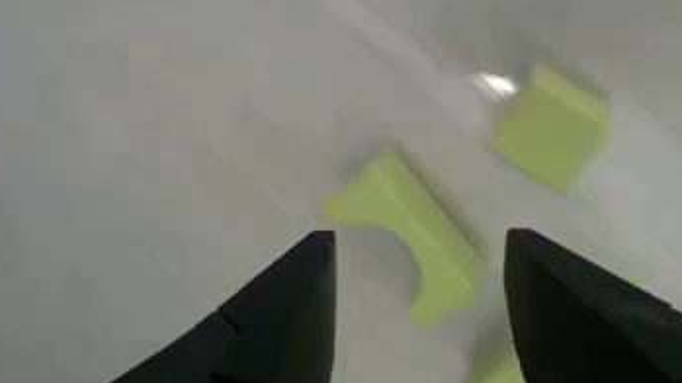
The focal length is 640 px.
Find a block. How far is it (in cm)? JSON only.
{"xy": [550, 131], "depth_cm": 20.8}
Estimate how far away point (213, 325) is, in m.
0.072
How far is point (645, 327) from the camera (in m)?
0.071
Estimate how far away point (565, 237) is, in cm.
24.8
